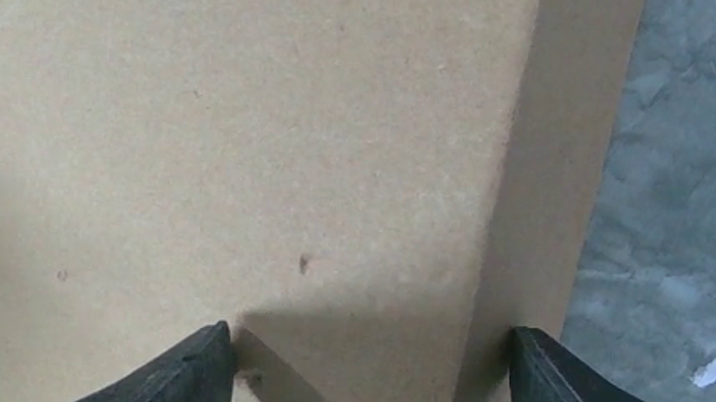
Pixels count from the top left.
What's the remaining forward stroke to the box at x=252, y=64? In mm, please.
31 mm.
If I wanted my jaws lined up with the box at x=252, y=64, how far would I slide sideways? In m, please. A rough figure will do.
0.02 m left.
